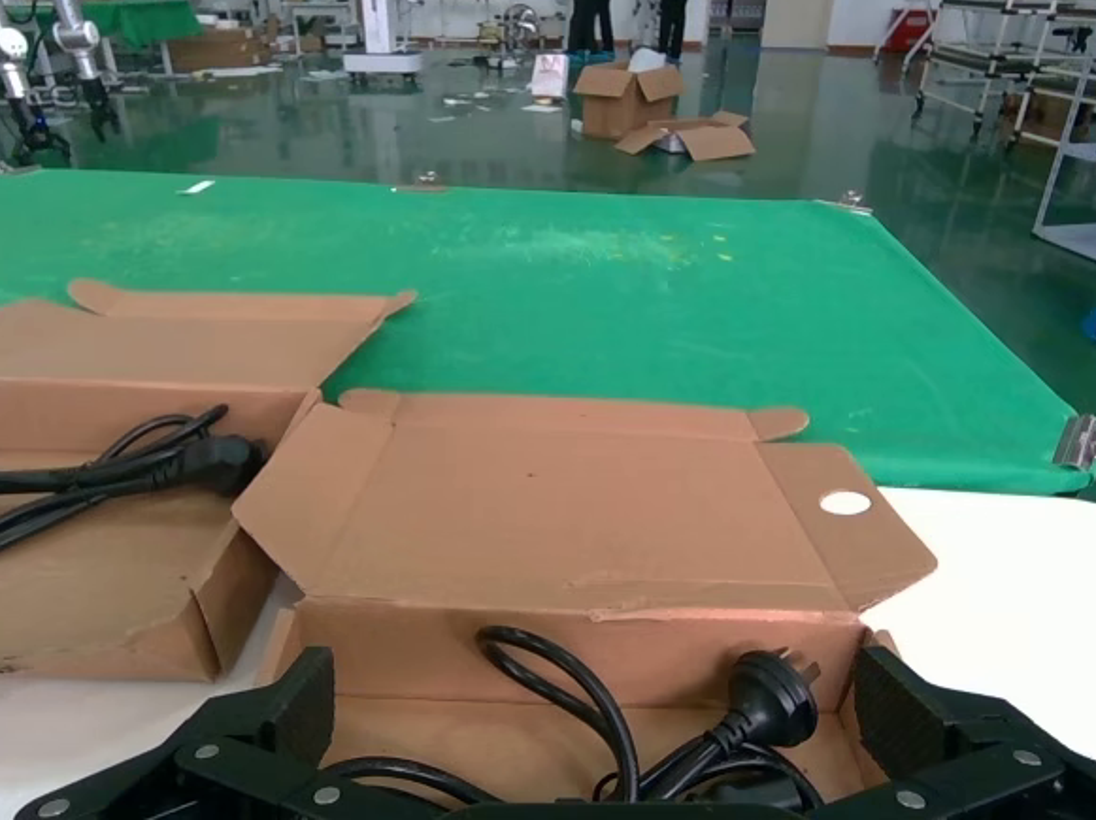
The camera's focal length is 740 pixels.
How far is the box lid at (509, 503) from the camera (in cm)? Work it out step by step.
Real span ≈ 31.2 cm
Opposite edges: (246, 492), (900, 521)
Span in the image = √((900 − 246)² + (521 − 492)²) = 655 px
Distance from the camera = focal length × real span / span in the image = 740 × 31.2 / 655 = 35.2 cm
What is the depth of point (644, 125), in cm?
392.6
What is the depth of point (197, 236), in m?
0.800
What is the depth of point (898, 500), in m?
0.446
